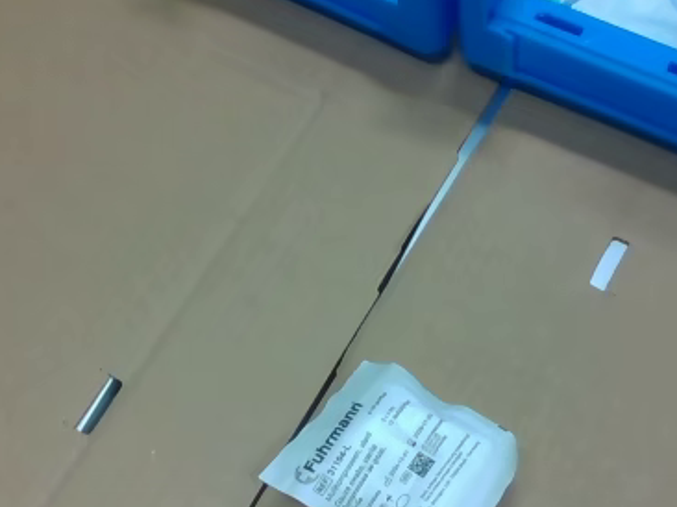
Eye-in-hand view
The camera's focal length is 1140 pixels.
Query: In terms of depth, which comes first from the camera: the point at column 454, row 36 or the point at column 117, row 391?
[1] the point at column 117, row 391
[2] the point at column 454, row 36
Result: [1]
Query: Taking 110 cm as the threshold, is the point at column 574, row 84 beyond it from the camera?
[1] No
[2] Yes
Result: [1]
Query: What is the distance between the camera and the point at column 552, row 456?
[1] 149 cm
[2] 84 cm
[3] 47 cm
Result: [3]
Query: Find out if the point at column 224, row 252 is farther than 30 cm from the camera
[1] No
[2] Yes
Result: [2]
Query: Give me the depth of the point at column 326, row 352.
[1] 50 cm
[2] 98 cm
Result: [1]
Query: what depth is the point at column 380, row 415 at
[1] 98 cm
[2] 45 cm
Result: [2]
